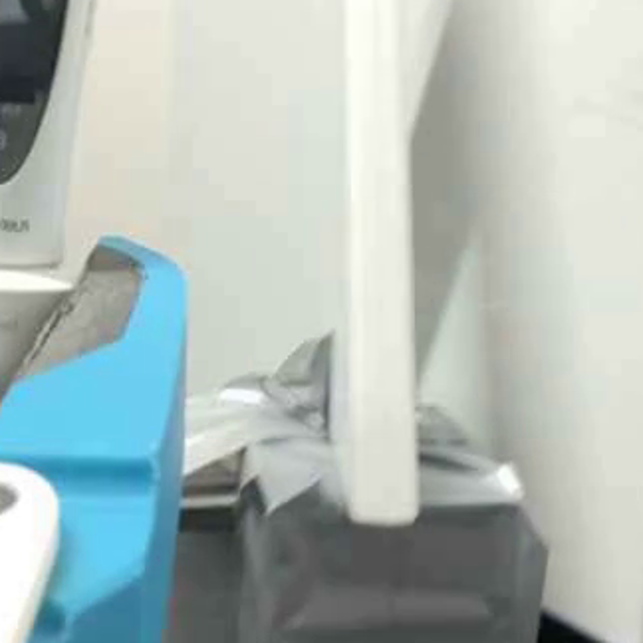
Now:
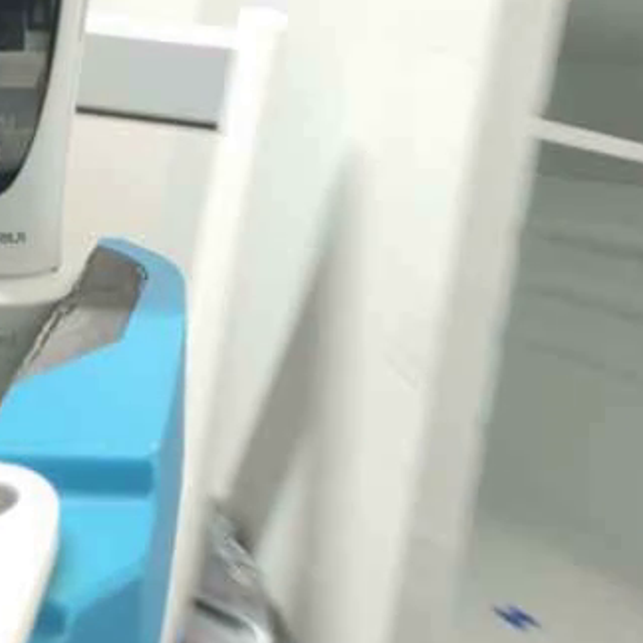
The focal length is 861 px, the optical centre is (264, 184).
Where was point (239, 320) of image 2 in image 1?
[325, 144]
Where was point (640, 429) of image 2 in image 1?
out of view
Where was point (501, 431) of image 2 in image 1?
hidden
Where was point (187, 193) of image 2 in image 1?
[209, 23]
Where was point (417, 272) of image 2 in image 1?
out of view
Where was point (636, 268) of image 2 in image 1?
out of view
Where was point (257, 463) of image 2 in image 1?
hidden
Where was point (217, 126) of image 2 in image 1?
out of view
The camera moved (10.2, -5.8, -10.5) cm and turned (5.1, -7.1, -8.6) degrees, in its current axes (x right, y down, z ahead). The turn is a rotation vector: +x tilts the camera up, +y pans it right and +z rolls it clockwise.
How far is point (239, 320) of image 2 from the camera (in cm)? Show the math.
Match in image 1: (325, 144)
Lens distortion: small
Without the rotation = (325, 144) rotated by (-5.1, 7.1, 8.6) degrees = (433, 238)
Parallax in x = 433 - 239 = 194 px
Pixels from centre = 433 - 264 = 169 px
Depth = (focal length × move right - pixels from centre × move ahead) / parallax = (861 × 10.2 - 169 × (-10.5)) / 194 = (8782.2 - (-1774.5)) / 194 = 10556.7 / 194 = 54.4 cm
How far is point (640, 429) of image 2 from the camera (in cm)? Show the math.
Match in image 1: out of view, so can't triangulate
Depth ≈ 61.7 cm
